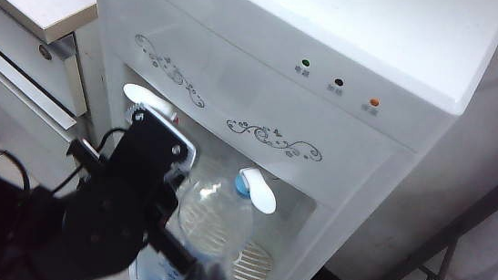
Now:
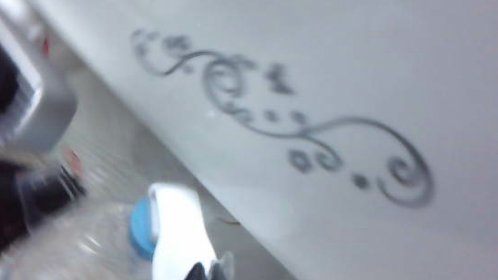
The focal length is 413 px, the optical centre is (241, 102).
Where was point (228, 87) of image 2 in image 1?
[263, 135]
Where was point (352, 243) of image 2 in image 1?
[310, 174]
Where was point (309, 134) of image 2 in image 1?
[289, 146]
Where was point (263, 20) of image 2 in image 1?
[268, 119]
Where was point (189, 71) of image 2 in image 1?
[249, 131]
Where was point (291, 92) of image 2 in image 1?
[281, 136]
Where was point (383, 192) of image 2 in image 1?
[311, 158]
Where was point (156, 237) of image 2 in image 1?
[248, 189]
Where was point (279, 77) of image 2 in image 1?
[277, 132]
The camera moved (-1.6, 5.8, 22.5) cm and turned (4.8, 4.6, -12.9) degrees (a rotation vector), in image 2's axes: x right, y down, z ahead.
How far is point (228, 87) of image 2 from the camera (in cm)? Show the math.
In image 1: (263, 135)
Lens distortion: small
With the camera's turn undone = (263, 135) rotated by (-4.8, -4.6, 12.9) degrees = (218, 170)
Shift in y = 170 − 87 = 83 px
Pixels from centre = 170 − 102 = 68 px
Depth = (focal length × move down − pixels from centre × move ahead) ÷ shift = (413 × 5.8 − 68 × 22.5) ÷ 83 = (2395.4 − 1530) ÷ 83 = 865.4 ÷ 83 = 10.4 cm
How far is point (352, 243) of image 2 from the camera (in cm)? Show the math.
In image 1: (310, 174)
Lens distortion: small
With the camera's turn undone = (310, 174) rotated by (-4.8, -4.6, 12.9) degrees = (256, 219)
Shift in x = 256 − 352 = -96 px
Pixels from centre = 256 − 241 = 15 px
Depth = (focal length × move right − pixels from centre × move ahead) ÷ shift = (413 × (-1.6) − 15 × 22.5) ÷ (-96) = (-660.8 − 337.5) ÷ (-96) = -998.3 ÷ (-96) = 10.4 cm
